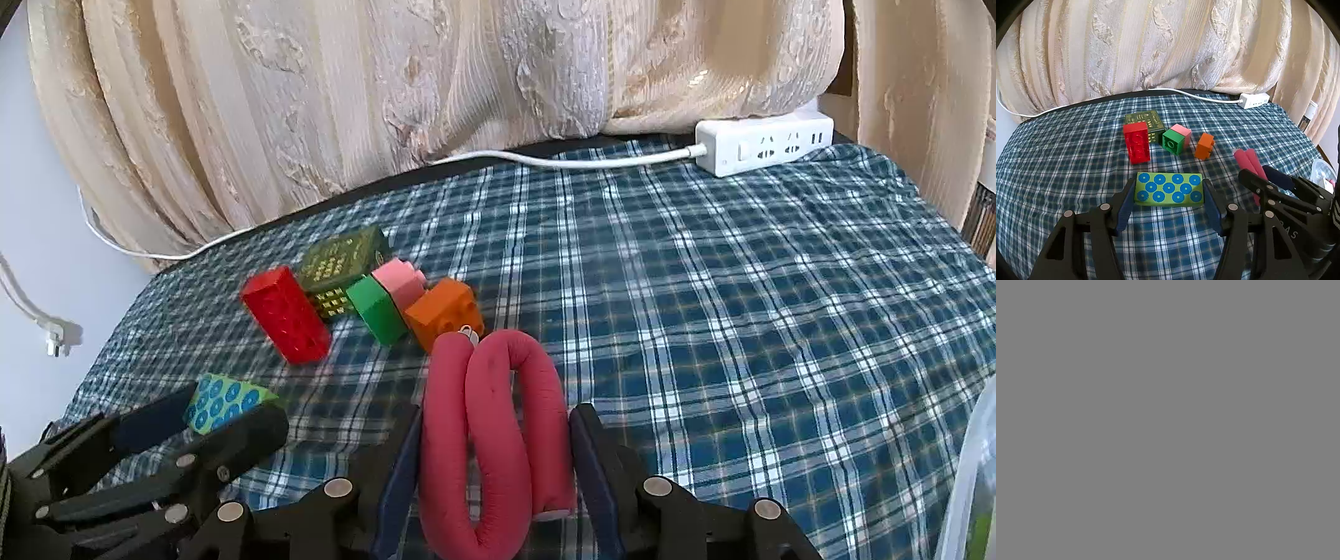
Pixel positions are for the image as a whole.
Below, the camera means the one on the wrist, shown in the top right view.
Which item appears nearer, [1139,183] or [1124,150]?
[1139,183]

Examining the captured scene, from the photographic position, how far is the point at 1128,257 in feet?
0.35

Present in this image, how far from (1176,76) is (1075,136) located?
0.33m

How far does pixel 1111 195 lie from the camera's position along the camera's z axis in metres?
0.16

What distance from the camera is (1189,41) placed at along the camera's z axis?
268 mm

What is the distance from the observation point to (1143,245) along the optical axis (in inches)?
4.73

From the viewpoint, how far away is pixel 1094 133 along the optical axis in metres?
0.26

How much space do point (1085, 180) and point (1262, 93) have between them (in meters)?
0.55

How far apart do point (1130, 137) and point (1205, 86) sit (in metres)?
0.33

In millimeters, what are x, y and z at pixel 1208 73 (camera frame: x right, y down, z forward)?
(114, -211, 331)

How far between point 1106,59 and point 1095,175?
328 millimetres

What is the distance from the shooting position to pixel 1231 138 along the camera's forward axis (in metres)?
0.26

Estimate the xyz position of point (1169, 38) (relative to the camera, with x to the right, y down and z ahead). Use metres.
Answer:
(0.003, -0.302, 0.283)

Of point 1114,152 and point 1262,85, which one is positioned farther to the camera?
point 1262,85

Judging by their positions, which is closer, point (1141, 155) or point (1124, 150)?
point (1141, 155)

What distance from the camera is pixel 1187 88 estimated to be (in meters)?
0.41

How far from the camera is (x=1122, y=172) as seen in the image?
0.19 m
